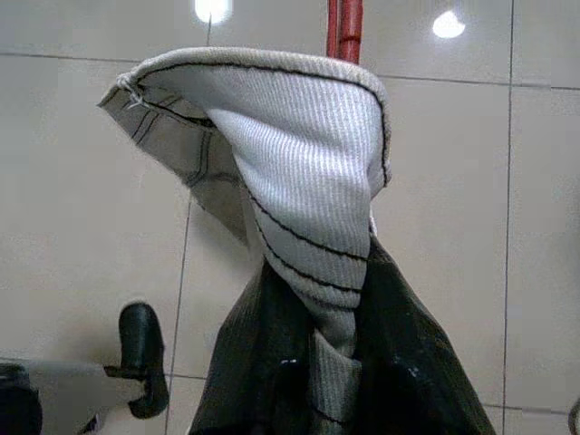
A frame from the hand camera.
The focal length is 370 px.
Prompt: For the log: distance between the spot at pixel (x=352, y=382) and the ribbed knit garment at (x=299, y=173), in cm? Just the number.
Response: 3.6

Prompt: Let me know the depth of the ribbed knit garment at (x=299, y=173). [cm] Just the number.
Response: 6.0

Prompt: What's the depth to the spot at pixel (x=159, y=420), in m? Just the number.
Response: 0.630

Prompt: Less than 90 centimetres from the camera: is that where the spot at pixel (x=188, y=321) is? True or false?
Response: True.

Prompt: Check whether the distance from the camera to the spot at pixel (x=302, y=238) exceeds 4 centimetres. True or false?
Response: True.

